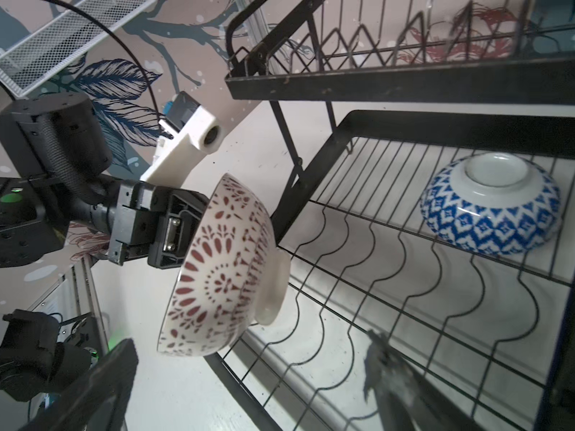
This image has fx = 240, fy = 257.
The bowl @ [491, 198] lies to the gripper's right.
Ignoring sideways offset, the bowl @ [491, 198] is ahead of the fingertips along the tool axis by 14.8 centimetres.
